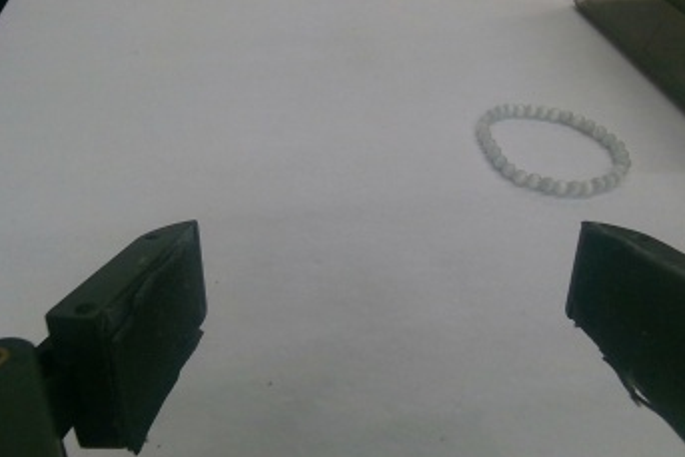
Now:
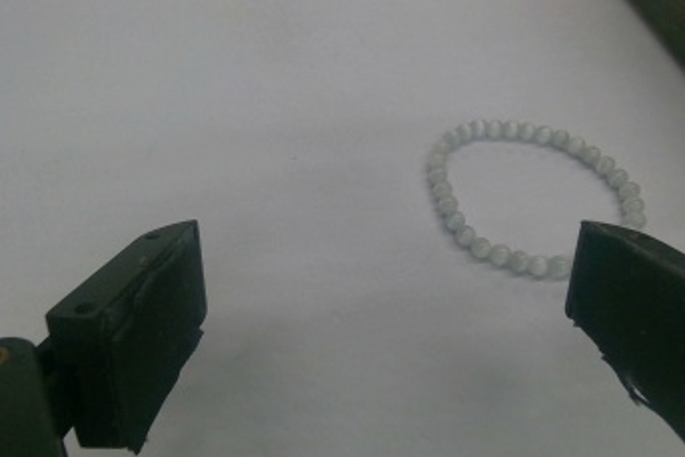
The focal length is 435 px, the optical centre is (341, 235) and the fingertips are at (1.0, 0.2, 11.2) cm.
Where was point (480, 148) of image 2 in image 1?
[510, 123]
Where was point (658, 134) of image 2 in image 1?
[634, 116]
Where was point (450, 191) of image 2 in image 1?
[495, 144]
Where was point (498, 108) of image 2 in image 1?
[522, 97]
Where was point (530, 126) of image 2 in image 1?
[545, 108]
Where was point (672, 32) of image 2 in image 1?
[637, 55]
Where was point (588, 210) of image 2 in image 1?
[590, 159]
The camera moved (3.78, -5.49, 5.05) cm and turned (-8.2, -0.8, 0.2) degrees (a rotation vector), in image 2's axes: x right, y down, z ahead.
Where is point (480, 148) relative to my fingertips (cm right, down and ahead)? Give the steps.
Same point in image 1: (510, 123)
Lens distortion: small
With the camera's turn undone = (510, 123) rotated by (8.2, 0.8, -0.2) degrees = (525, 52)
Shift in y = 52 − 148 = -96 px
Pixels from centre = 52 − 235 = -183 px
Depth = (focal length × move down − pixels from centre × move ahead) ÷ shift = (435 × (-5.49) − (-183) × 5.05) ÷ (-96) = (-2388.15 − (-924.15)) ÷ (-96) = -1464 ÷ (-96) = 15.2 cm
Right of the camera = (x − centre x) × depth ÷ focal length = (480 − 341) × 15.2 ÷ 435 = 4.9 cm
Down from the camera = (y − centre y) × depth ÷ focal length = (148 − 235) × 15.2 ÷ 435 = -3.0 cm
Offset = (right, down, depth) − fingertips = (4.9, -3.0, 15.2) − (1.0, 0.2, 11.2) = (3.9, -3.2, 4.0) cm
Between the fingers? no
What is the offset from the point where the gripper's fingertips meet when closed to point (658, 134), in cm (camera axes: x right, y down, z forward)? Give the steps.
Same point in image 1: (634, 116)
Lens distortion: small
With the camera's turn undone = (634, 116) rotated by (8.2, 0.8, -0.2) degrees = (658, 43)
Shift in y = 43 − 134 = -91 px
Pixels from centre = 43 − 235 = -192 px
Depth = (focal length × move down − pixels from centre × move ahead) ÷ shift = (435 × (-5.49) − (-192) × 5.05) ÷ (-91) = (-2388.15 − (-969.6)) ÷ (-91) = -1418.55 ÷ (-91) = 15.6 cm
Right of the camera ≈ 11.5 cm
Down from the camera ≈ -3.7 cm
Offset = (right, down, depth) − fingertips = (11.5, -3.7, 15.6) − (1.0, 0.2, 11.2) = (10.5, -3.9, 4.4) cm
Between the fingers? no
